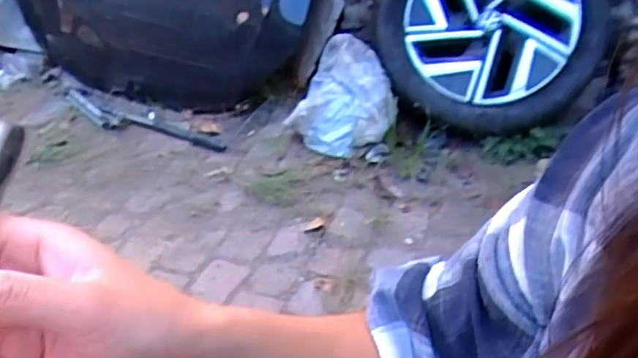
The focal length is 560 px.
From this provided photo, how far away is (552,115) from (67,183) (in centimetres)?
139.2

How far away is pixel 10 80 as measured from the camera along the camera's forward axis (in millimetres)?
2208

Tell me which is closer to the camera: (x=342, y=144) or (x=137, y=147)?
(x=342, y=144)

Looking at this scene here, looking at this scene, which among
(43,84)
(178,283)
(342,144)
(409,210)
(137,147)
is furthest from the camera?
(43,84)

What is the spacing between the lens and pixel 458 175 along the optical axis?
152.6 centimetres

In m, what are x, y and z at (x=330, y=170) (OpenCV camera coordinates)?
(0.032, -0.024, 1.577)

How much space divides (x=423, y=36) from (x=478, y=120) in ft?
0.981

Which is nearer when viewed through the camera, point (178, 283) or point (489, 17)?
point (178, 283)

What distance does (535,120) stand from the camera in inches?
61.35

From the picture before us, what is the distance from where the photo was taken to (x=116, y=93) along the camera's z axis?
1.985 meters

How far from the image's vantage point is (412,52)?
1609mm

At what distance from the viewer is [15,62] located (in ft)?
7.553

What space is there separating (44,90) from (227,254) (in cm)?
122.1

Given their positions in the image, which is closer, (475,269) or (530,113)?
(475,269)

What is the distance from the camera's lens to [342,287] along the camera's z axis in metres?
1.226

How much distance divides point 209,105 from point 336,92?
1.604 feet

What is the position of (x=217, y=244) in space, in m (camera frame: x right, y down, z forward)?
(-0.248, 0.160, 1.379)

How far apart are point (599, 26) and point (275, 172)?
97.5 cm

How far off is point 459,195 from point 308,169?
41.7cm

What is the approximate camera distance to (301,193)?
149.9 centimetres

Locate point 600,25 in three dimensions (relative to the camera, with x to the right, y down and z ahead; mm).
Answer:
(767, -420, 1537)

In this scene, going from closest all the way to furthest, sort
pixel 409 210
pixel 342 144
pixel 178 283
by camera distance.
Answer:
1. pixel 178 283
2. pixel 409 210
3. pixel 342 144

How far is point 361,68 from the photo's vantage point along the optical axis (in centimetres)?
162.0
